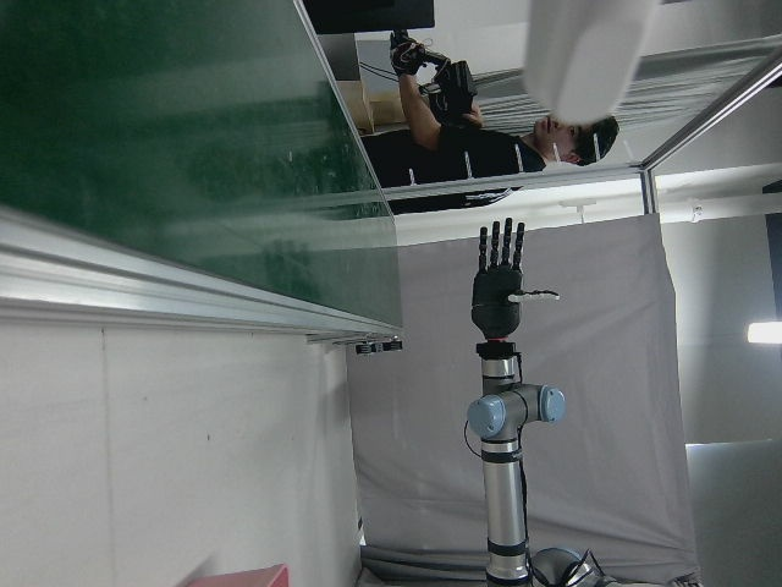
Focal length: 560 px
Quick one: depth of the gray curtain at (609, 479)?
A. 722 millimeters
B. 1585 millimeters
B. 1585 millimeters
